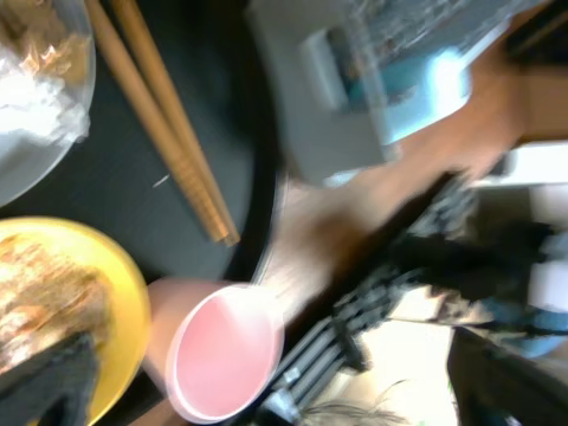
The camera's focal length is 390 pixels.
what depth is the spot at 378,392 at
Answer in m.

0.47

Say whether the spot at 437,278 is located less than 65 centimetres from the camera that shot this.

yes

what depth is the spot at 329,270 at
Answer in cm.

41

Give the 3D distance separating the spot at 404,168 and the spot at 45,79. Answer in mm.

407

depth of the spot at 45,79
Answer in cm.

20

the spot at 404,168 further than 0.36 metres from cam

yes

